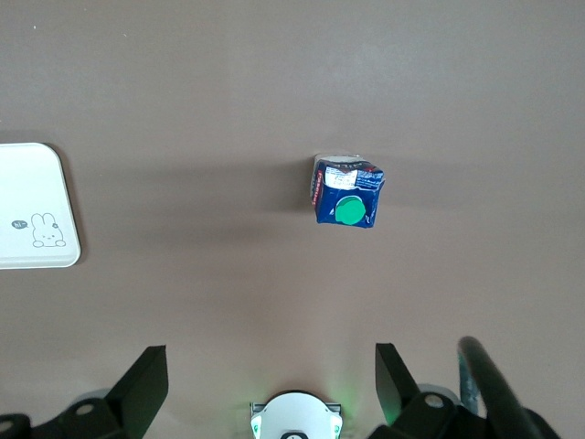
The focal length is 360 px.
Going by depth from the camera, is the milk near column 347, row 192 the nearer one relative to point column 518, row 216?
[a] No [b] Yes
[b]
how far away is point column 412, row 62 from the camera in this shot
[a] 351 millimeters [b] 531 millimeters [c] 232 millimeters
[b]
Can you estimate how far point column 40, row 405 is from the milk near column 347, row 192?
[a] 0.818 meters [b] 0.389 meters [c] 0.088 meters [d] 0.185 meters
[a]
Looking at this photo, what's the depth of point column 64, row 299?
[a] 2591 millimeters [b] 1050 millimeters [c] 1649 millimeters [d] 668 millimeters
[d]
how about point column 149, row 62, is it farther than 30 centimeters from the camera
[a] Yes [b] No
[a]
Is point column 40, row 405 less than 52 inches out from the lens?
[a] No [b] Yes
[b]
